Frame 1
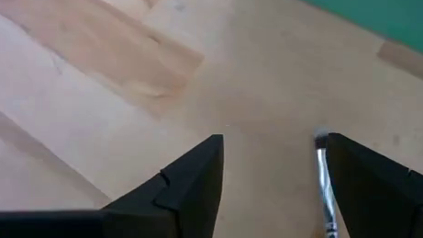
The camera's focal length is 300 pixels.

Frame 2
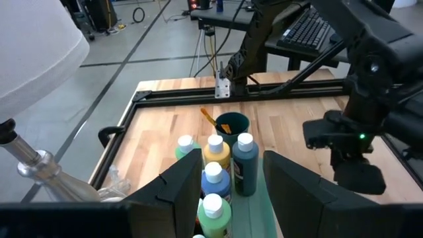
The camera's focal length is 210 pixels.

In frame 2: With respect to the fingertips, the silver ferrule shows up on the left side of the frame.
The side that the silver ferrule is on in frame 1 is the right.
